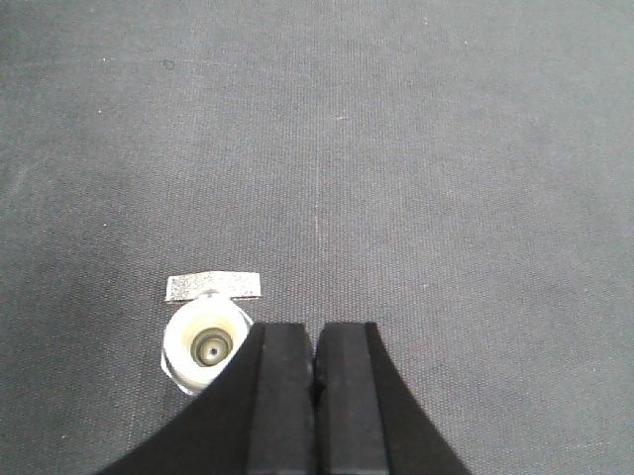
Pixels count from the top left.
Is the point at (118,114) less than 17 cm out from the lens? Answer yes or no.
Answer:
No
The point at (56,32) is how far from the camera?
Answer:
Approx. 38.4 cm
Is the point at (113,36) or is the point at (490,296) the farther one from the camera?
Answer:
The point at (113,36)
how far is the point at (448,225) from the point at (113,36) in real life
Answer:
Approx. 29.5 cm
